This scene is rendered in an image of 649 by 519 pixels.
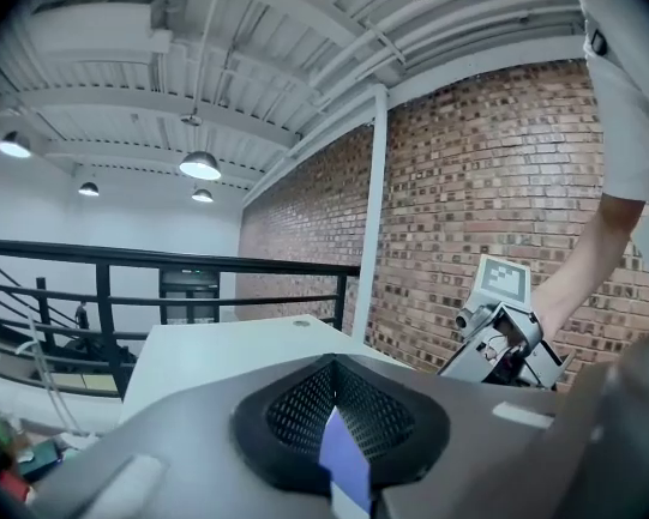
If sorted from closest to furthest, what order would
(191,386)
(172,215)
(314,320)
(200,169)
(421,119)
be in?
(191,386) < (314,320) < (421,119) < (200,169) < (172,215)

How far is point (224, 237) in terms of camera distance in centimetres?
540.7

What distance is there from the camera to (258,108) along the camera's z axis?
82.47 inches

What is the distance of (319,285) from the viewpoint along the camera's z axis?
6.168ft

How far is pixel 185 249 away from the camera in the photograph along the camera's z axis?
4.708 meters

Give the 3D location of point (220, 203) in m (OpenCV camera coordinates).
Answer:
(-3.235, -1.763, 5.156)

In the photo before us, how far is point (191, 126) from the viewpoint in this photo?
2372 millimetres

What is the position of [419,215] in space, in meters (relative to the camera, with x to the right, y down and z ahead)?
(0.604, -0.291, 1.064)

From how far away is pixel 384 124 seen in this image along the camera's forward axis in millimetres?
1150

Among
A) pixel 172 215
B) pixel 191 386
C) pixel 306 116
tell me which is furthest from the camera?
pixel 172 215

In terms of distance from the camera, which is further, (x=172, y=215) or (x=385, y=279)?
(x=172, y=215)

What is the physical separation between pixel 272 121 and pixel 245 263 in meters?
2.608

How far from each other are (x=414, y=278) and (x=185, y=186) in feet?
20.234

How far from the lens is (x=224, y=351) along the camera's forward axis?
413 millimetres

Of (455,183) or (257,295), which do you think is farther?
(257,295)

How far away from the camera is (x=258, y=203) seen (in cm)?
424.5

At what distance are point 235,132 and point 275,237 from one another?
1751 mm

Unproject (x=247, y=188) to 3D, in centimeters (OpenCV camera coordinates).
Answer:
(-247.7, -228.8, 548.2)

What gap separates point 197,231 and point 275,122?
4095 millimetres

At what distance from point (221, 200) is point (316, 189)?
14.654 ft

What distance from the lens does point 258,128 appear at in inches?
91.09

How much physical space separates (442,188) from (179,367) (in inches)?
54.66

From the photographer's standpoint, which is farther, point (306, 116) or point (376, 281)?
point (306, 116)
